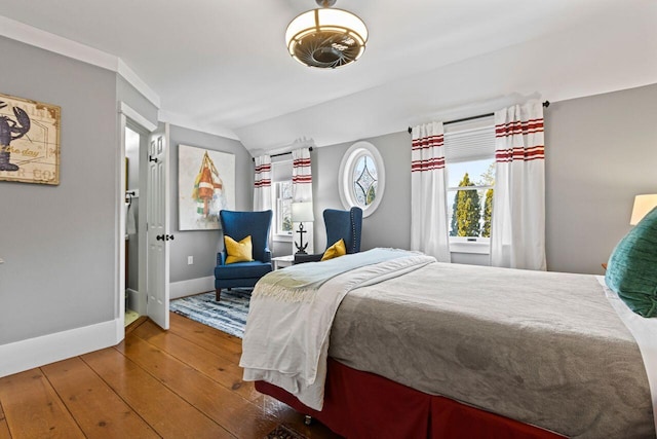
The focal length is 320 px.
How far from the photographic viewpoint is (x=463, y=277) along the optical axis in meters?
2.00

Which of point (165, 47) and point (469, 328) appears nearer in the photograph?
point (469, 328)

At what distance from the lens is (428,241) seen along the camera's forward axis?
3.38 meters

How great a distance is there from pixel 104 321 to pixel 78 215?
93 centimetres

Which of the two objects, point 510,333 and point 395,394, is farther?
point 395,394

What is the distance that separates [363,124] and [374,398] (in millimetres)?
3189

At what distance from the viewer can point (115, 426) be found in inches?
66.1

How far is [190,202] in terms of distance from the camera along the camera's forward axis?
4.51 metres

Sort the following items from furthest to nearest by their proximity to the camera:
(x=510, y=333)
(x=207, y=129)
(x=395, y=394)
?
(x=207, y=129) > (x=395, y=394) > (x=510, y=333)

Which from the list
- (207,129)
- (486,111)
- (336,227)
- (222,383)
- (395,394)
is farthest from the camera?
(207,129)

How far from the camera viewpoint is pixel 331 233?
13.0 ft

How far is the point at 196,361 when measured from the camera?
2.45 meters

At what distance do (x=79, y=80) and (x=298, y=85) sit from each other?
1.93 meters

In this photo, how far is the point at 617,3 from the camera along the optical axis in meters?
2.04

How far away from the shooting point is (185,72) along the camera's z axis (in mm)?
3080

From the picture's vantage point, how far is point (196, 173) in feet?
15.0

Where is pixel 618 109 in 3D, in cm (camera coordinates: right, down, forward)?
(237, -90, 259)

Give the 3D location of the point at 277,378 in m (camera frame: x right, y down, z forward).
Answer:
(-0.26, 0.81, 1.60)

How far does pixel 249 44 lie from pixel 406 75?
1513 mm

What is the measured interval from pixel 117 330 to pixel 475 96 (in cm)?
397

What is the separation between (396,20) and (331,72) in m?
0.94

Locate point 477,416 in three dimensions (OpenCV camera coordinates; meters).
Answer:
(0.52, 0.69, 1.10)

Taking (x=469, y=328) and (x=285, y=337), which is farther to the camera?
(x=285, y=337)
